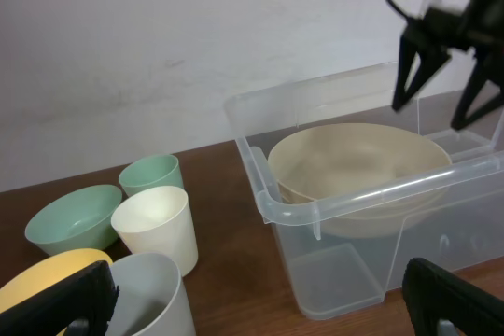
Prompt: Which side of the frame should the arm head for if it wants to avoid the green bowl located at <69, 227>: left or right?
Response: Right

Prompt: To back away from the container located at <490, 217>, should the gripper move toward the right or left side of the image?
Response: Left

